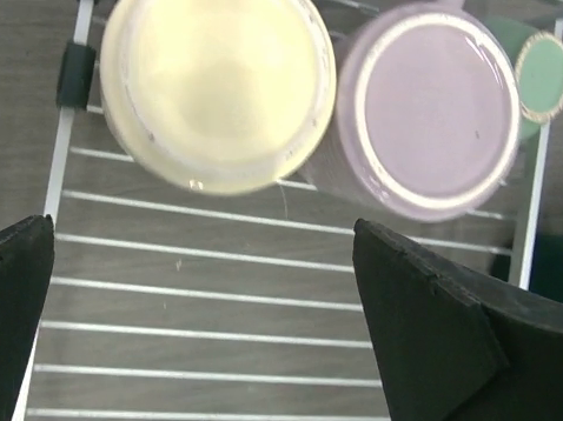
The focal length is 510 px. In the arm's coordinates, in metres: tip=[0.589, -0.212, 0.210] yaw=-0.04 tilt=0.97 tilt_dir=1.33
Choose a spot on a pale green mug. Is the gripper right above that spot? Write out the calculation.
Pale green mug: at (538, 52)
Spot straight below the gripper: (124, 217)
Offset right in the picture ~ 0.214 m
Offset up in the picture ~ 0.093 m
Picture right, in the arm's axes = (cos(yaw), sin(yaw)) = (cos(-0.04), sin(-0.04)) = (0.999, -0.040)
Picture up, in the arm's axes = (-sin(yaw), cos(yaw)) = (0.040, 0.999)
Move = offset right * picture right + offset up * picture up = 0.214 * (0.999, -0.040) + 0.093 * (0.040, 0.999) = (0.218, 0.084) m
New position = tip + move = (0.589, -0.212) + (0.218, 0.084) = (0.807, -0.128) m
Distance to move = sqrt(0.218**2 + 0.084**2) = 0.234 m
Lined up (within 0.02 m)? 0.234 >= 0.02, so no
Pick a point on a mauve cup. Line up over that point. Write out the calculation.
Mauve cup: at (414, 154)
Spot straight below the gripper: (124, 217)
Offset right in the picture ~ 0.118 m
Offset up in the picture ~ 0.031 m
Picture right, in the arm's axes = (cos(yaw), sin(yaw)) = (cos(-0.04), sin(-0.04)) = (0.999, -0.040)
Picture up, in the arm's axes = (-sin(yaw), cos(yaw)) = (0.040, 0.999)
Move = offset right * picture right + offset up * picture up = 0.118 * (0.999, -0.040) + 0.031 * (0.040, 0.999) = (0.119, 0.026) m
New position = tip + move = (0.589, -0.212) + (0.119, 0.026) = (0.708, -0.186) m
Distance to move = sqrt(0.119**2 + 0.026**2) = 0.122 m
Already lined up (within 0.02 m)? 0.122 >= 0.02, so no
